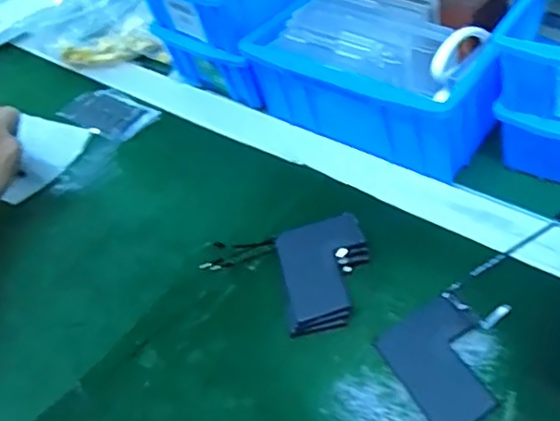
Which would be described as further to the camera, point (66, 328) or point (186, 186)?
point (186, 186)

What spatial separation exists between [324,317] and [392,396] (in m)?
0.066

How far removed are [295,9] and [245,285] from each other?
252 millimetres

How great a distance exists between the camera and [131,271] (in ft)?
1.551

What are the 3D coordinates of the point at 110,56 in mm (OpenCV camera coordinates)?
(-179, -166, 679)

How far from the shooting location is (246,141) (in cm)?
54.7

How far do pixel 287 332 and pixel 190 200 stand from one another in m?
0.159

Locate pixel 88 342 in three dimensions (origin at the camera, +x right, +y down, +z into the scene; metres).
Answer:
(-0.126, 0.088, 0.441)

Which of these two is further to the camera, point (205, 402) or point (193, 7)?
point (193, 7)

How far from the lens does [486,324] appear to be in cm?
36.8

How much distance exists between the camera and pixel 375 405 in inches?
14.13

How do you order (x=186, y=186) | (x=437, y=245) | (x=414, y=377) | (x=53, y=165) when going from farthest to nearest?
(x=53, y=165)
(x=186, y=186)
(x=437, y=245)
(x=414, y=377)

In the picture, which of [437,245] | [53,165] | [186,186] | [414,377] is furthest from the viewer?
[53,165]

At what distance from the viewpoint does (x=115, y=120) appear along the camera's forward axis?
62.2 cm

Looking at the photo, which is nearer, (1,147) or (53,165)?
(1,147)

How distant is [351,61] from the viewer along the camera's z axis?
1.590 ft

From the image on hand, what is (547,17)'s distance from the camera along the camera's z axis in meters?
0.401

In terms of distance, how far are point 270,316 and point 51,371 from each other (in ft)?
0.481

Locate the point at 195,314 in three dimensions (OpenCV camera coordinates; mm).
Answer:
(-55, 69, 433)

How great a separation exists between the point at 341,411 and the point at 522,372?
108 mm

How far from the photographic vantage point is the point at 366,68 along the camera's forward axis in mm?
478

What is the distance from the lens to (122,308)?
1.488ft

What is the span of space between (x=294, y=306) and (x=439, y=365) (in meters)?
0.098
